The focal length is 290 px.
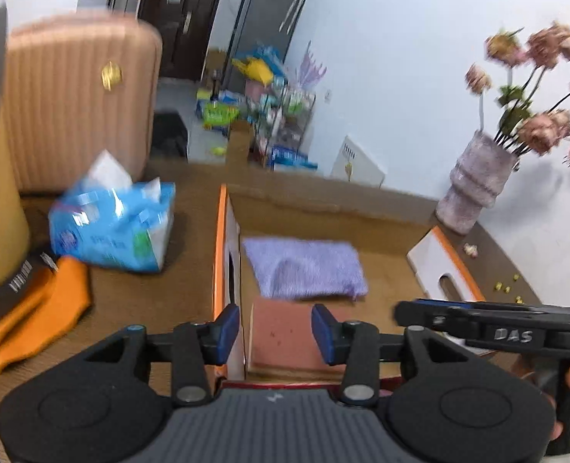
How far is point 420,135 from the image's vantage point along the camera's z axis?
996 mm

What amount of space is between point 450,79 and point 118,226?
111.7cm

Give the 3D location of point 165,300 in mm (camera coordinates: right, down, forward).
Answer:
(-119, 68, 263)

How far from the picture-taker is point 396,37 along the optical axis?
3.506 feet

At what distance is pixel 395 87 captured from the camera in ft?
3.679

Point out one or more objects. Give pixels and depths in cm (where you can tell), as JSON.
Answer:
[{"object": "pink suitcase", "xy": [74, 95], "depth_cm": 23.6}, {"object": "open cardboard box", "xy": [335, 225], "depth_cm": 38.1}, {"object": "purple folded towel", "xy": [304, 268], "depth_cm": 30.6}, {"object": "orange cloth", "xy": [28, 318]}, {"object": "blue tissue pack", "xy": [114, 225], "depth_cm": 24.9}]

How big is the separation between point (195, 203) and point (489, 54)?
48.8 cm

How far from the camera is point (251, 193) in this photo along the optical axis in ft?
1.091

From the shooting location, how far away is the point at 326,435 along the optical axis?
0.150ft

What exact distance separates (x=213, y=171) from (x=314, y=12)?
7.438 ft

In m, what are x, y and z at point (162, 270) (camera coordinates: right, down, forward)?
(-0.133, 0.041, 0.291)

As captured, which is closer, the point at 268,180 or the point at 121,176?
the point at 121,176

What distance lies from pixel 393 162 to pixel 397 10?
0.815 metres

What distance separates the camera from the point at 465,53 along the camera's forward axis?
2.398 ft

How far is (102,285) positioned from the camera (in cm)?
24.8

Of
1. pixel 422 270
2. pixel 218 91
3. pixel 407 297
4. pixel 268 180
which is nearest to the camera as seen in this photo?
pixel 407 297

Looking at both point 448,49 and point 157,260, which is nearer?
point 157,260

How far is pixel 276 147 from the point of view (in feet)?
6.433
